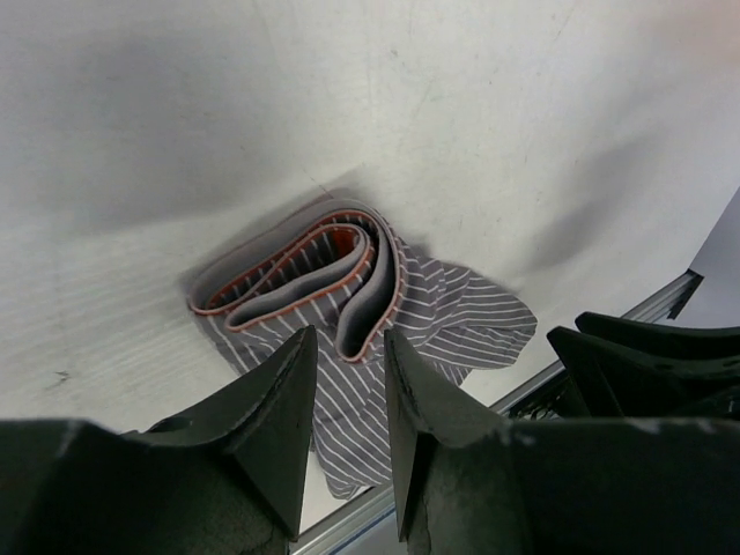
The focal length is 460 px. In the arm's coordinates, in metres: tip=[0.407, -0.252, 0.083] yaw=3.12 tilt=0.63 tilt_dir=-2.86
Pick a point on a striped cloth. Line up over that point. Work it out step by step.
Striped cloth: pixel (332, 268)
Where the gripper would land: (280, 252)
Gap right in the image: about 0.013 m
Gap up in the image: about -0.002 m
Image right, in the arm's axes = (cos(yaw), sin(yaw)) = (cos(3.12), sin(3.12)) = (-1.000, 0.022)
Image up, in the arm's axes = (-sin(yaw), cos(yaw)) = (-0.022, -1.000)
Move = gap right * image right + gap up * image up = 0.013 * (-1.000, 0.022) + (-0.002) * (-0.022, -1.000) = (-0.013, 0.002) m
New position = tip + move = (0.407, -0.252) + (-0.013, 0.002) = (0.394, -0.250) m
Distance to move = sqrt((-0.013)^2 + 0.002^2) = 0.013 m
Lined up before moving (within 0.02 m)? 0.013 < 0.02, so yes
